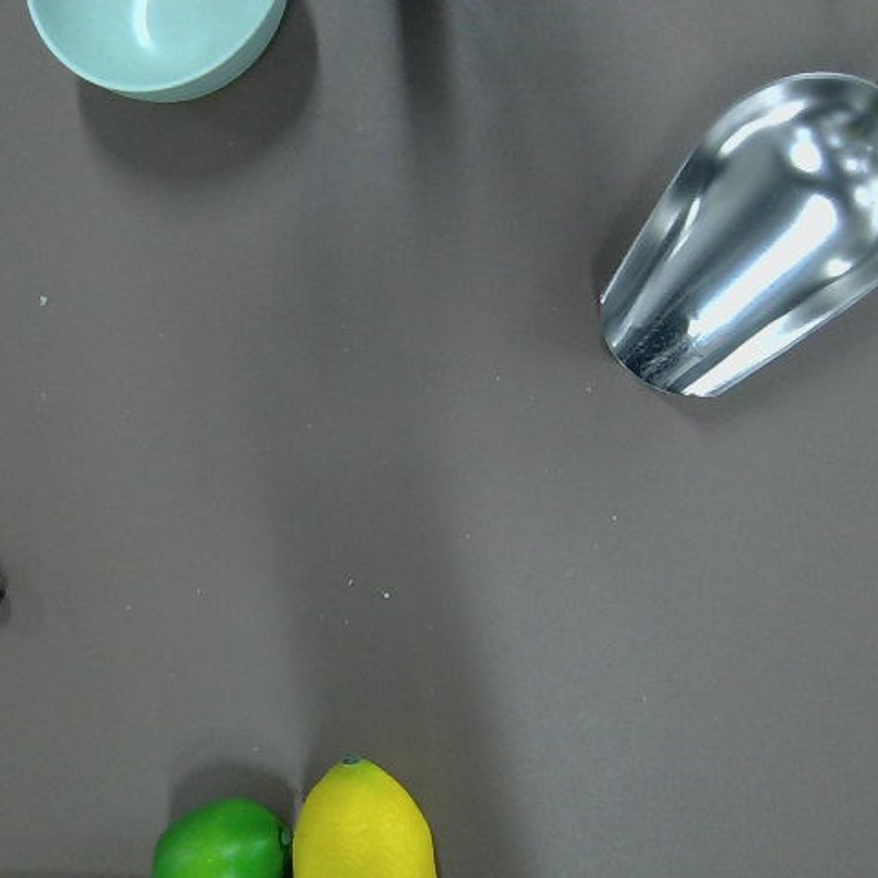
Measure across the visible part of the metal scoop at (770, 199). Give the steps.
Actual span ≈ 9.9 cm
Edges: (717, 122), (847, 310)
Apparent span = √((847 - 717)² + (310 - 122)²) = 229 px
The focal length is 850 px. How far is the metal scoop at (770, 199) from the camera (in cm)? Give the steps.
Distance = focal length · actual span / apparent span = 850 · 9.9 / 229 = 36.7 cm
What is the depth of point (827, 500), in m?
0.388
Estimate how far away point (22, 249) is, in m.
0.470
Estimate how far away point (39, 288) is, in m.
0.468
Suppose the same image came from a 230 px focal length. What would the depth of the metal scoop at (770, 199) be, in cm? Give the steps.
Distance = focal length · actual span / apparent span = 230 · 9.9 / 229 = 9.9 cm
